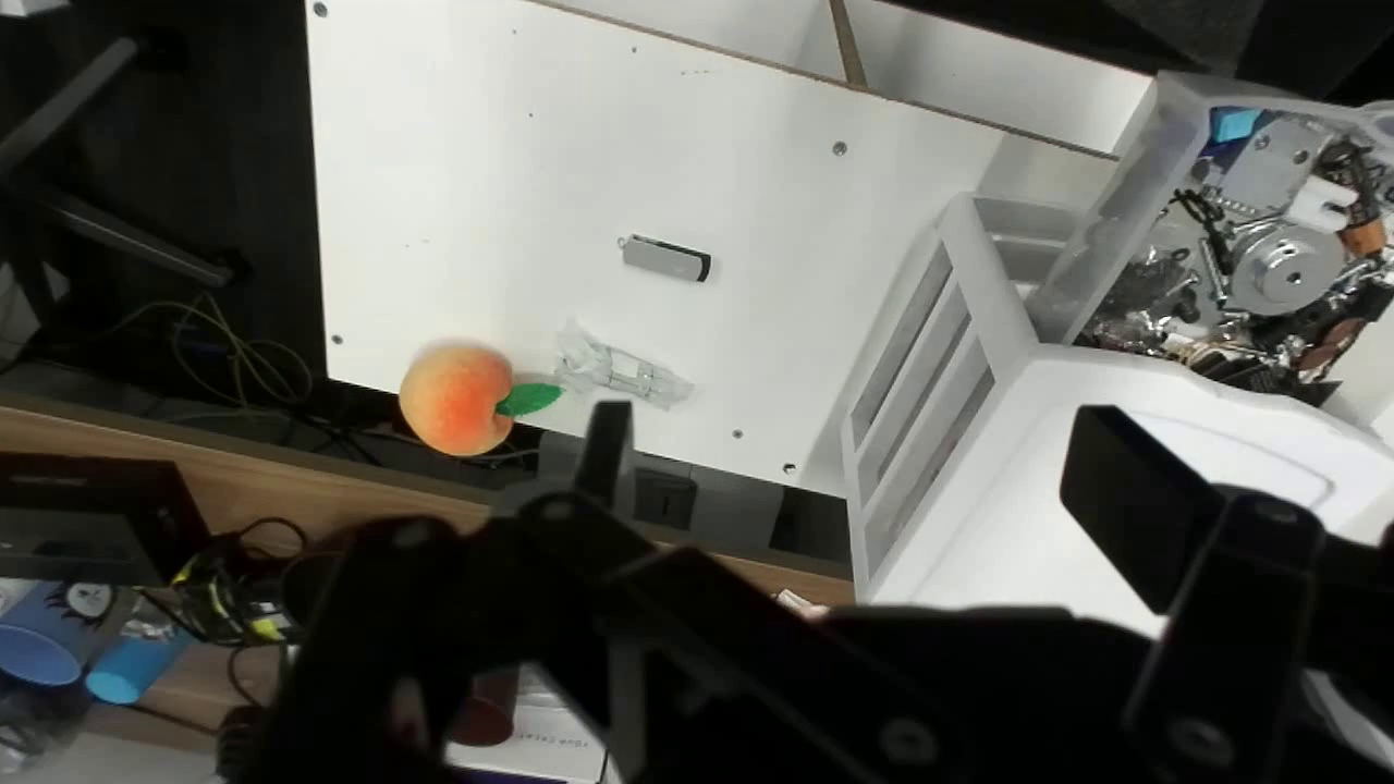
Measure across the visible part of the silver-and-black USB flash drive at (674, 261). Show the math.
Physical span: about 6.0 cm
Endpoints: (618, 245), (709, 271)
Apparent span = sqrt((709 - 618)^2 + (271 - 245)^2) = 95 px
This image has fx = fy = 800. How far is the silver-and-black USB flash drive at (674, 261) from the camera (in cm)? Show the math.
Depth = focal length * physical span / apparent span = 800 * 6.0 / 95 = 50.5 cm
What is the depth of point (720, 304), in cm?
52.8
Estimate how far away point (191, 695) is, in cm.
105.6
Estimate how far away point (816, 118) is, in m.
0.452
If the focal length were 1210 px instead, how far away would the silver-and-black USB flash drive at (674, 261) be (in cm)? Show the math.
Depth = focal length * physical span / apparent span = 1210 * 6.0 / 95 = 76.4 cm
